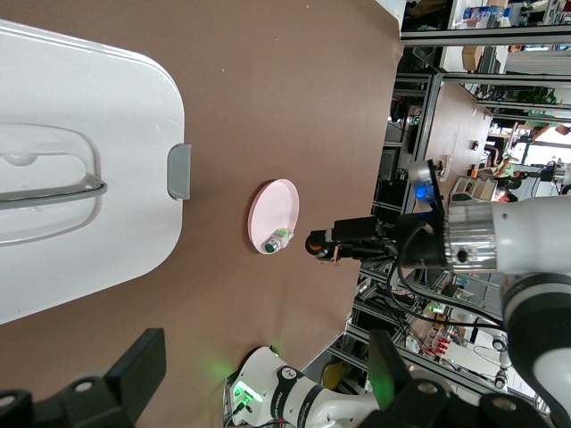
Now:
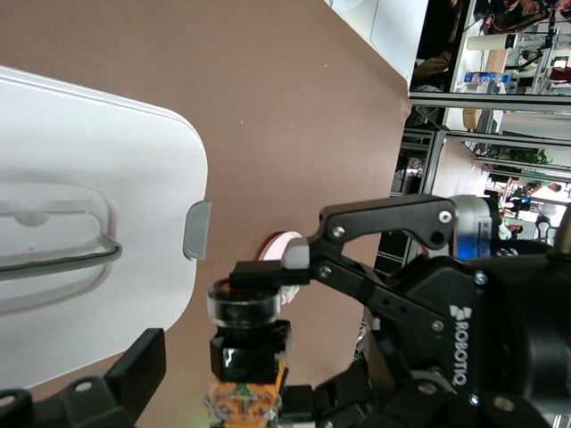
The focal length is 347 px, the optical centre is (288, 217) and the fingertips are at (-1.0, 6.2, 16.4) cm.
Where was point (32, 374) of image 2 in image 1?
[35, 300]
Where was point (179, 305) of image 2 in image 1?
[169, 242]
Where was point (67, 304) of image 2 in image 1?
[63, 238]
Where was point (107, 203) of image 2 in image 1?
[90, 145]
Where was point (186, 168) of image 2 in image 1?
[162, 111]
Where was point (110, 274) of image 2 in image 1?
[99, 211]
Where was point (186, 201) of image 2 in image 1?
[166, 144]
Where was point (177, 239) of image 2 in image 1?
[160, 179]
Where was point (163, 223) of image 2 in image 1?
[146, 164]
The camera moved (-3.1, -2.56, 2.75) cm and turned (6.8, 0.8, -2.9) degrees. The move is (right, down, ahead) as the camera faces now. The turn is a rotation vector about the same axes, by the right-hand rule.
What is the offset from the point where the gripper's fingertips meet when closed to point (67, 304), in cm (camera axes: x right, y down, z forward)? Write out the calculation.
Match in image 1: (63, 238)
Lens distortion: small
Corrected for the turn = (63, 238) rotated by (-6.8, -0.8, 2.9) degrees = (51, 268)
Shift in y = 268 - 304 = -36 px
Pixels from centre = 268 - 217 = 51 px
Depth = (focal length * move down - pixels from centre * move ahead) / shift = (347 * (-2.56) - 51 * 2.75) / (-36) = (-888.32 - 140.25) / (-36) = -1028.57 / (-36) = 28.6 cm
Right of the camera ~ -18.4 cm
Down from the camera ~ 7.2 cm
From the fingertips = (right, down, depth) - fingertips = (-18.4, 7.2, 28.6) - (-1.0, 6.2, 16.4) = (-17.4, 1.0, 12.2) cm
Between the fingers? no
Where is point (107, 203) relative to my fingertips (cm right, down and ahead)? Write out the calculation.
Match in image 1: (90, 145)
Lens distortion: small
Corrected for the turn = (90, 145) rotated by (-6.8, -0.8, 2.9) degrees = (90, 177)
Shift in y = 177 - 203 = -26 px
Pixels from centre = 177 - 217 = -40 px
Depth = (focal length * move down - pixels from centre * move ahead) / shift = (347 * (-2.56) - (-40) * 2.75) / (-26) = (-888.32 - (-110)) / (-26) = -778.32 / (-26) = 29.9 cm
Right of the camera = (x - centre x) * depth / focal length = (107 - 288) * 29.9 / 347 = -15.6 cm
Down from the camera = (y - centre y) * depth / focal length = (203 - 217) * 29.9 / 347 = -1.2 cm
From the fingertips = (right, down, depth) - fingertips = (-15.6, -1.2, 29.9) - (-1.0, 6.2, 16.4) = (-14.6, -7.4, 13.5) cm
Between the fingers? no
